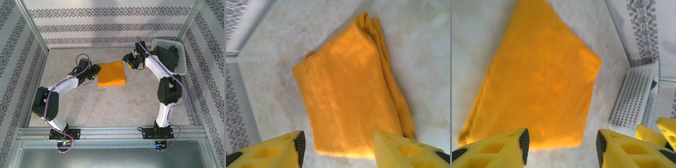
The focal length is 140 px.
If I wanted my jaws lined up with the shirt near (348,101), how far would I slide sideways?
Just about 0.7in right.
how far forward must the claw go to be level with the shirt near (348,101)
4.9in or so.
